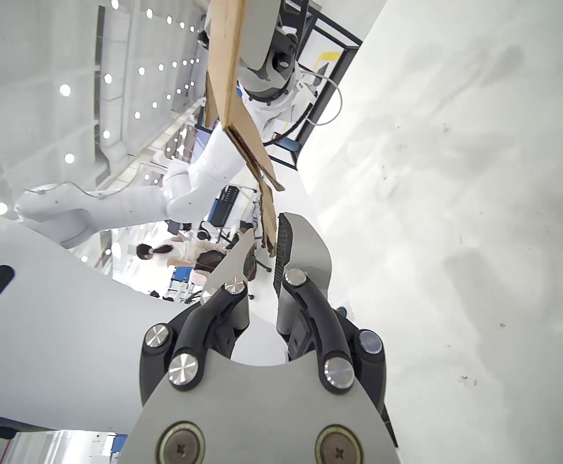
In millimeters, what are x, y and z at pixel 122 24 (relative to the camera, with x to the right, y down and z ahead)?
(-2407, -3513, 3257)

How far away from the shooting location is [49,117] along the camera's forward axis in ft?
9.443

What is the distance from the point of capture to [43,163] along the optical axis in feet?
10.051

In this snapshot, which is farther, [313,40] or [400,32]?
[313,40]

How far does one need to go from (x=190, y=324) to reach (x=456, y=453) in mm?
246

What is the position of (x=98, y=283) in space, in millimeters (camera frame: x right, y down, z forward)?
(-266, 79, 337)

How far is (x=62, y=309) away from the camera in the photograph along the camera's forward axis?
0.923ft

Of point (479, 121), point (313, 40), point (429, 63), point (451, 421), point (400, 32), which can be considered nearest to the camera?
point (451, 421)

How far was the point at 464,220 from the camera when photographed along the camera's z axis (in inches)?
7.89

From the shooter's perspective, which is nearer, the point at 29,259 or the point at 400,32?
the point at 29,259

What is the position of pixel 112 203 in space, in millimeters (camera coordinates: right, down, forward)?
(-334, -64, 459)

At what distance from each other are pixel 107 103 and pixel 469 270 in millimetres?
5267

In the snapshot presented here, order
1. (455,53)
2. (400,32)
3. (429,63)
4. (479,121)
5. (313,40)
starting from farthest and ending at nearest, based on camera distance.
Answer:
(313,40), (400,32), (429,63), (455,53), (479,121)

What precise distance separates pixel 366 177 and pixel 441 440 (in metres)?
0.338

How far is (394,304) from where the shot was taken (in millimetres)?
251

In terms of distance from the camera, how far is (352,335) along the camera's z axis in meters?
0.076

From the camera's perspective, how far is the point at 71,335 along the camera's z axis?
0.273 m

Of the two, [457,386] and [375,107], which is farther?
[375,107]

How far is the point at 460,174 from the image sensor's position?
0.215 m

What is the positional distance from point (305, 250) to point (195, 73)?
6904 millimetres

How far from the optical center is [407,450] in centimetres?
18.6

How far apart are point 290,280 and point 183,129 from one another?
20.247ft

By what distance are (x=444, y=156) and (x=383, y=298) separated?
189mm
